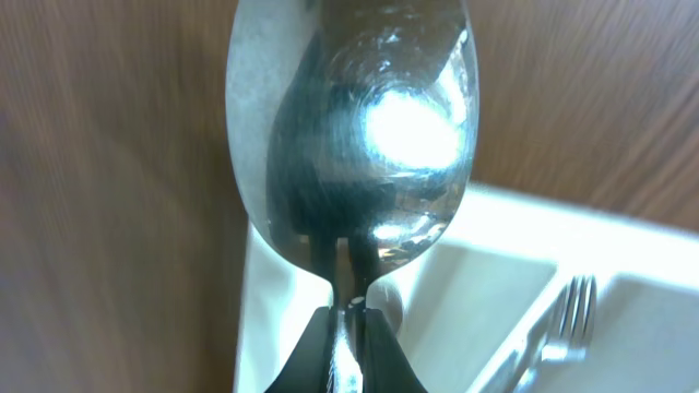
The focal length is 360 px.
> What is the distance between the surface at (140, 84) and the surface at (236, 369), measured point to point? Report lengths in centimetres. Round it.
21 centimetres
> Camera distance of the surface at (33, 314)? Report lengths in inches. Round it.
9 inches
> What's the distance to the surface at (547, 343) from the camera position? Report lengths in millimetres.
223 millimetres
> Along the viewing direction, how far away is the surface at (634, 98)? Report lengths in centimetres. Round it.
14 centimetres
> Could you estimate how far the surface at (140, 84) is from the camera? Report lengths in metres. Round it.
0.15 metres
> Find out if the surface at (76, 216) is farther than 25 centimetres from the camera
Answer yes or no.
no
